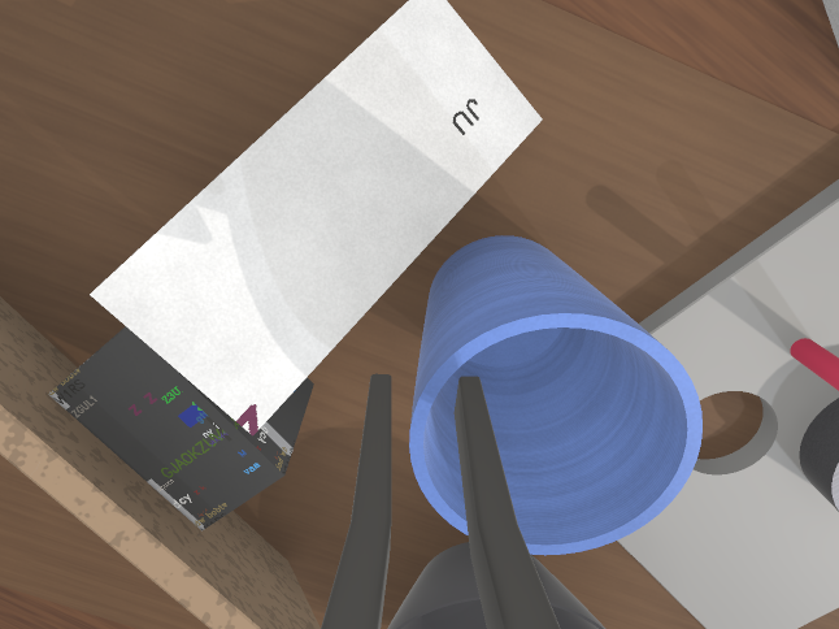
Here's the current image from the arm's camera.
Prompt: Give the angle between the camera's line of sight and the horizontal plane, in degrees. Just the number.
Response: 66

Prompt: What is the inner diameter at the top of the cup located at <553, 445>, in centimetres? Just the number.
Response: 5

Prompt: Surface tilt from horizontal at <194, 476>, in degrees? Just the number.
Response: 0

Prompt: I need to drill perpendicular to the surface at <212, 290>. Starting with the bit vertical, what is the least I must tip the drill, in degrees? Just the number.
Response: 30

